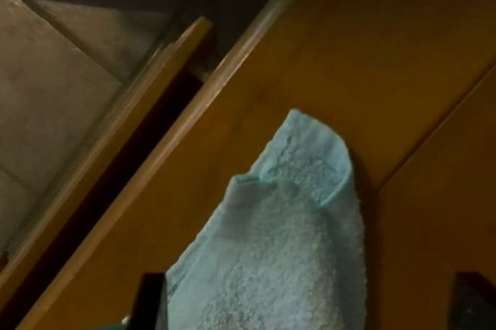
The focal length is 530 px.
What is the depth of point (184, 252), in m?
0.24
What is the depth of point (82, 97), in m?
1.16
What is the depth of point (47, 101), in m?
1.17
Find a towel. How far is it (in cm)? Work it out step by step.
Location: (265, 280)
Edge pixels: (176, 263), (363, 260)
Size in the image = sqrt((363 - 176)^2 + (263 - 260)^2) = 187 px
True size: about 8.7 cm
Depth = focal length * true size / size in the image = 530 * 8.7 / 187 = 24.7 cm
